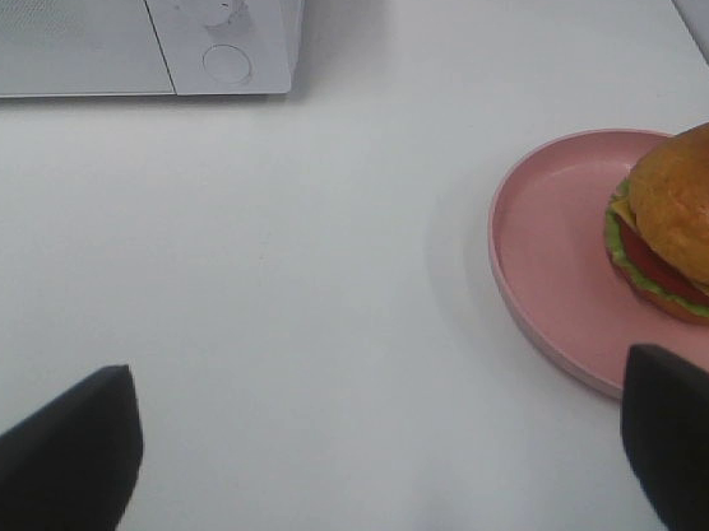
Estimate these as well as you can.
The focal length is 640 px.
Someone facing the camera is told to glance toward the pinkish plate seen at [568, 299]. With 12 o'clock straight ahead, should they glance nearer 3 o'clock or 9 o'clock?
9 o'clock
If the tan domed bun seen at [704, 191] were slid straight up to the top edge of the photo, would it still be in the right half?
yes
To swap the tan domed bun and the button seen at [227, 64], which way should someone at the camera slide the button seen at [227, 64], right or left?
right
